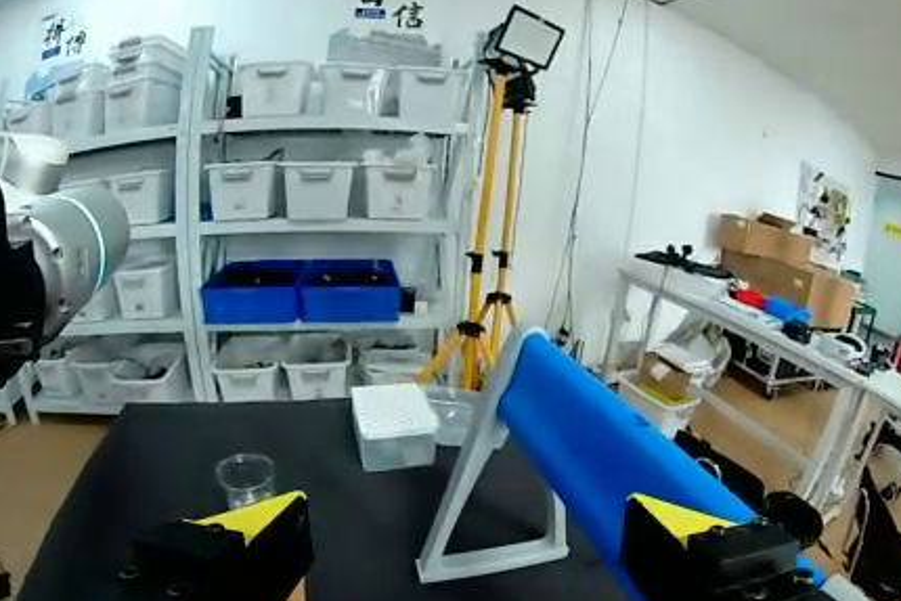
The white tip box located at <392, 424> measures 11 centimetres across.
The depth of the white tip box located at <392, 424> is 57 centimetres.
